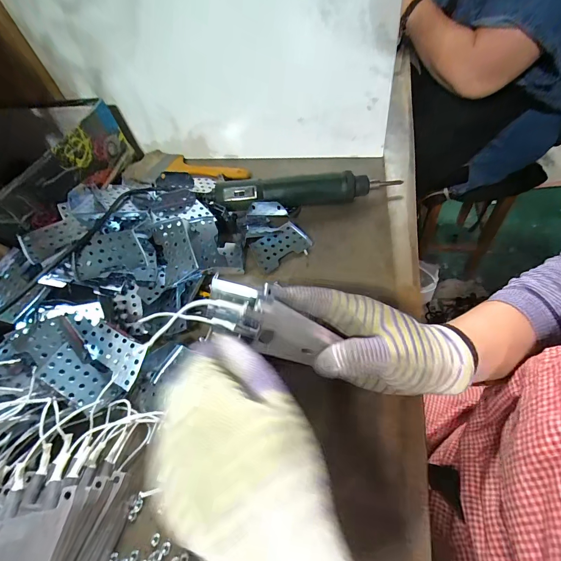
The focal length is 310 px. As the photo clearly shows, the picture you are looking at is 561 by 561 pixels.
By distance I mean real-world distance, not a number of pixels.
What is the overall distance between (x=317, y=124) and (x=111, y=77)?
0.308 m

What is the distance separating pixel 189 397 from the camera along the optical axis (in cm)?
15.9

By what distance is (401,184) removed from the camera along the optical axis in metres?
0.423

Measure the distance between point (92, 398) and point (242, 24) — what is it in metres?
0.366

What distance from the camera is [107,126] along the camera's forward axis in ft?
1.518

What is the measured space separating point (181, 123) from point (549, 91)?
805 millimetres

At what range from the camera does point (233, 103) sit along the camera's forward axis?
434 millimetres

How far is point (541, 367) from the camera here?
227 millimetres

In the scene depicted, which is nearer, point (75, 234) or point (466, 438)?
point (466, 438)

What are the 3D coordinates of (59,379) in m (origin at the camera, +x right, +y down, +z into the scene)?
(-0.198, 0.089, 0.278)

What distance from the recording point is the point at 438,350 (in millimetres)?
232

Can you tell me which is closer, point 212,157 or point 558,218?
point 212,157

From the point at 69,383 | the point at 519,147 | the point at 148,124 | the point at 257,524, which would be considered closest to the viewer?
the point at 257,524

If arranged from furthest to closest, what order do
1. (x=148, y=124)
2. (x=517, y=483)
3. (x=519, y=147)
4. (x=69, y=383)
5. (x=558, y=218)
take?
(x=558, y=218), (x=519, y=147), (x=148, y=124), (x=69, y=383), (x=517, y=483)

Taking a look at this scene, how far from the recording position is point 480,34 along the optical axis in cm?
65.6

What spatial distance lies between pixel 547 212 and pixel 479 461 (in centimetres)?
159.0

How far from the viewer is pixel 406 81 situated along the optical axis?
2.058ft

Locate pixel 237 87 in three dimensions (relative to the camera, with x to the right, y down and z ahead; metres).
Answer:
(-0.055, -0.248, 0.398)

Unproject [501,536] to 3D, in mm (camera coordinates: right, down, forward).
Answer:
(159, 184, 223)

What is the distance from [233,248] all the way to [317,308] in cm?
18.3

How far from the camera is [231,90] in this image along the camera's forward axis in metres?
0.408

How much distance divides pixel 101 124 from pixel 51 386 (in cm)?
37.1

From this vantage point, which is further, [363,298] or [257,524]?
[363,298]
